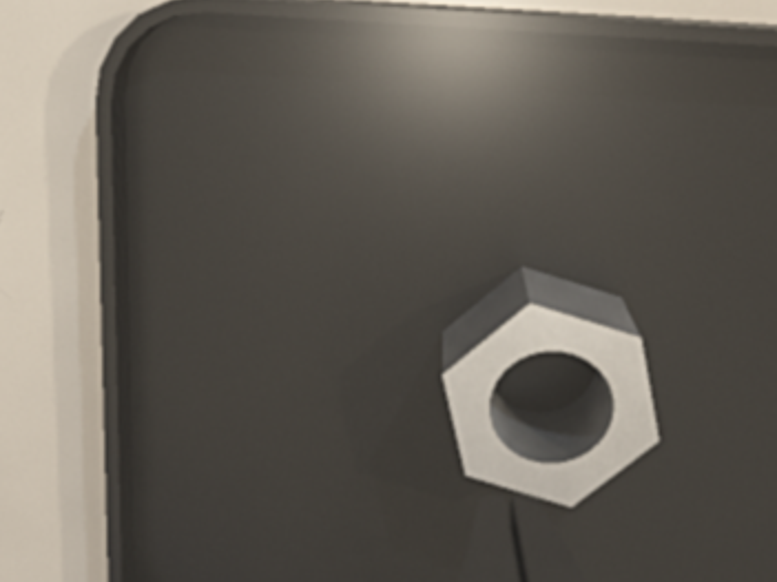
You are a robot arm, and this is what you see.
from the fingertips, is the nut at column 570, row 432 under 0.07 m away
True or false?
False

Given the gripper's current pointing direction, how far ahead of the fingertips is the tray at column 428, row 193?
103 mm from the fingertips.

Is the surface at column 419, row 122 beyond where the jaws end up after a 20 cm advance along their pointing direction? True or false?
False

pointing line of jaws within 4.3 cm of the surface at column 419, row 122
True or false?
True

